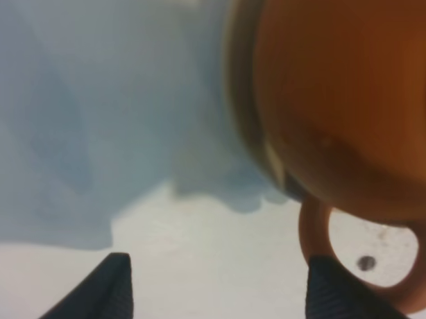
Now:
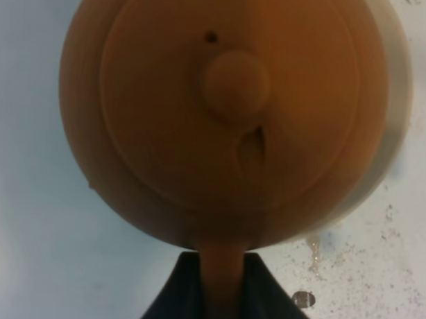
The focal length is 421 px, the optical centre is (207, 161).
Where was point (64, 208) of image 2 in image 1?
[145, 167]
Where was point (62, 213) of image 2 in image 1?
[140, 173]
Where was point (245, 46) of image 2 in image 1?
out of view
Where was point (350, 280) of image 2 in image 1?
[408, 245]
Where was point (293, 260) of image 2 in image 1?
[367, 228]
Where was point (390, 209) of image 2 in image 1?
out of view
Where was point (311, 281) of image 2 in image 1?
[376, 247]
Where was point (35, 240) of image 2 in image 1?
[102, 205]
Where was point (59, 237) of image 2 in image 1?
[133, 201]
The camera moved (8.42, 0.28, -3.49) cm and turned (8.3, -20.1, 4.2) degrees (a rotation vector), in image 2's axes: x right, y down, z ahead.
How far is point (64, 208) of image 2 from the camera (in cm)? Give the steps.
Match in image 1: (145, 167)
Lens distortion: small
Corrected for the turn = (145, 167) rotated by (-8.3, 20.1, -4.2) degrees = (298, 229)
Disparity in x = 298 - 64 = 234 px
Pixels from centre = 298 - 207 = 91 px
Depth = (focal length · move right - pixels from centre · move ahead) / disparity = (421 · 8.42 - 91 · (-3.49)) / 234 = (3544.82 - (-317.59)) / 234 = 3862.41 / 234 = 16.5 cm
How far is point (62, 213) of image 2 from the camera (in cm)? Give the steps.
Match in image 1: (140, 173)
Lens distortion: small
Corrected for the turn = (140, 173) rotated by (-8.3, 20.1, -4.2) degrees = (293, 235)
Disparity in x = 293 - 62 = 231 px
Pixels from centre = 293 - 207 = 86 px
Depth = (focal length · move right - pixels from centre · move ahead) / disparity = (421 · 8.42 - 86 · (-3.49)) / 231 = (3544.82 - (-300.14)) / 231 = 3844.96 / 231 = 16.6 cm
